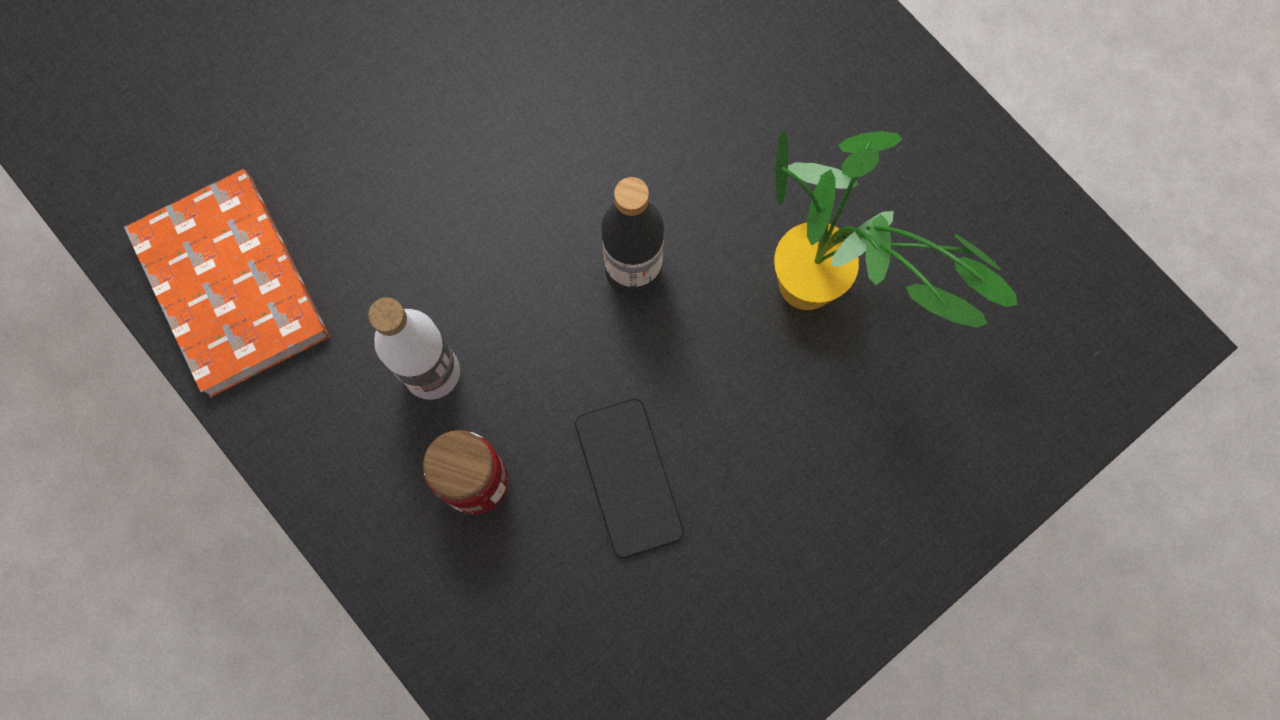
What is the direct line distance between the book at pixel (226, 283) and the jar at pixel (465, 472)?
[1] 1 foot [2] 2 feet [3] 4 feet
1
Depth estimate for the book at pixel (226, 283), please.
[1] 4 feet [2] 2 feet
1
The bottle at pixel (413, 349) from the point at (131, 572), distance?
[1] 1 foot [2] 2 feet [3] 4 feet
3
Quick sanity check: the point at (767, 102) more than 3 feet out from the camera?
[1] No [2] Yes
2
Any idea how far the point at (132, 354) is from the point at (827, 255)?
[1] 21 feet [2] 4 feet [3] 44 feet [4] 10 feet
2
